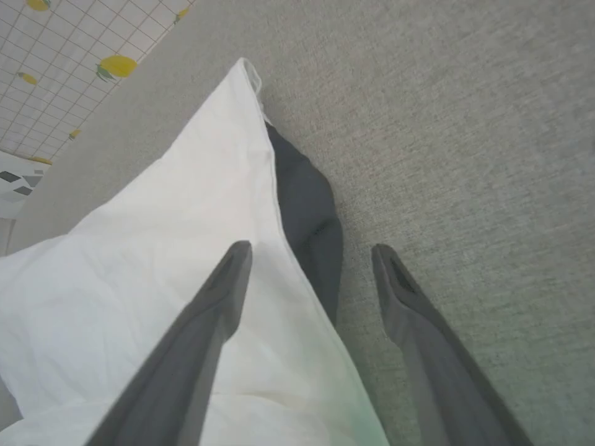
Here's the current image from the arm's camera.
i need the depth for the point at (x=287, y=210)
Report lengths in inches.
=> 5.4 in
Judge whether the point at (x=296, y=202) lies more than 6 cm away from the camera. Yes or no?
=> yes
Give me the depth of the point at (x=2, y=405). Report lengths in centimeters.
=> 33.9 cm
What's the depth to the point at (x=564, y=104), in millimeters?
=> 94 mm
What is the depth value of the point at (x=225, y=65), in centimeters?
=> 21.3 cm
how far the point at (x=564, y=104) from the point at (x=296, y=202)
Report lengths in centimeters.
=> 10.0 cm
